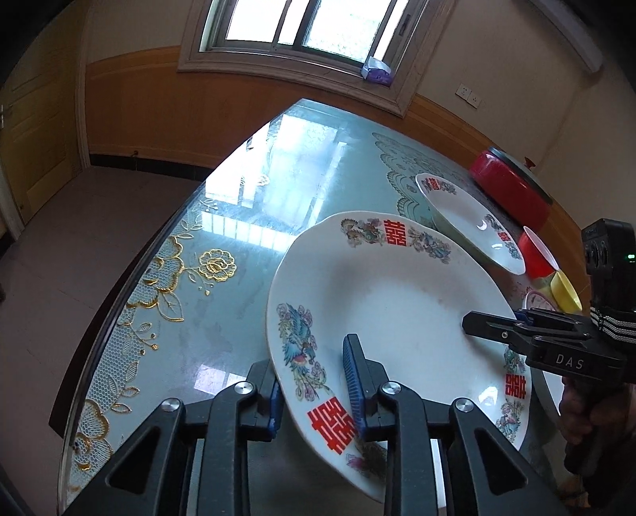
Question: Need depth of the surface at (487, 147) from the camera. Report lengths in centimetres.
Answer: The camera is 113.3 centimetres from the surface at (487, 147).

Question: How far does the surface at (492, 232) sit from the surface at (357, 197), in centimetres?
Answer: roughly 23.9 centimetres

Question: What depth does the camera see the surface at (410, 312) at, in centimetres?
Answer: The surface at (410, 312) sits about 16.7 centimetres away.

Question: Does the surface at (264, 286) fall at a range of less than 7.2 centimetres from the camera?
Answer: no

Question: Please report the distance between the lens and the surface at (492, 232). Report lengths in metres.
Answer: 0.314 metres.

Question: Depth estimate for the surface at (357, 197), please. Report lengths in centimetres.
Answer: Close to 27.5 centimetres.

